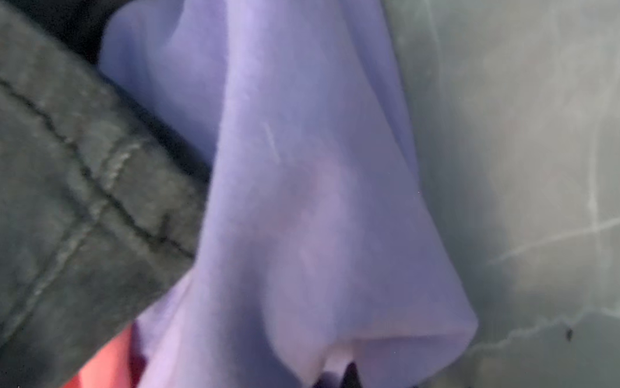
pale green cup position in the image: pale green cup not found
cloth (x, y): (291, 157)
